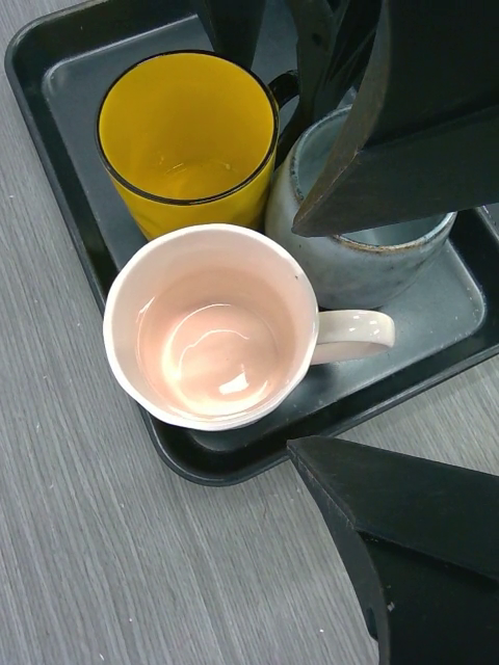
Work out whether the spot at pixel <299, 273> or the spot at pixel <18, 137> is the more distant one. Between the spot at pixel <299, 273> and the spot at pixel <18, 137>, the more distant from the lens is the spot at pixel <18, 137>.
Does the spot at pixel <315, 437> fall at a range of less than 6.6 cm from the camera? No.
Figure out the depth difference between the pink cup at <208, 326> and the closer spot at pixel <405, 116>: The camera's distance to the pink cup at <208, 326> is greater than its distance to the spot at pixel <405, 116> by 17.5 cm.
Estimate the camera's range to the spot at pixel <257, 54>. In camera coordinates, the spot at pixel <257, 54> has a depth of 30.8 cm.
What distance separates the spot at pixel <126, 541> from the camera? The camera's distance to the spot at pixel <126, 541> comes out to 22.6 cm.
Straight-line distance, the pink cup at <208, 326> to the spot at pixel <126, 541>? The 3D distance between the pink cup at <208, 326> and the spot at pixel <126, 541> comes to 12.9 cm.
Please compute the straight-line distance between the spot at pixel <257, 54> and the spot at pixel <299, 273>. The distance separating the spot at pixel <257, 54> and the spot at pixel <299, 273> is roughly 23.3 cm.
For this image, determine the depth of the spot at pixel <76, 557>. Relative to the camera, the spot at pixel <76, 557> sits at a depth of 22.4 cm.
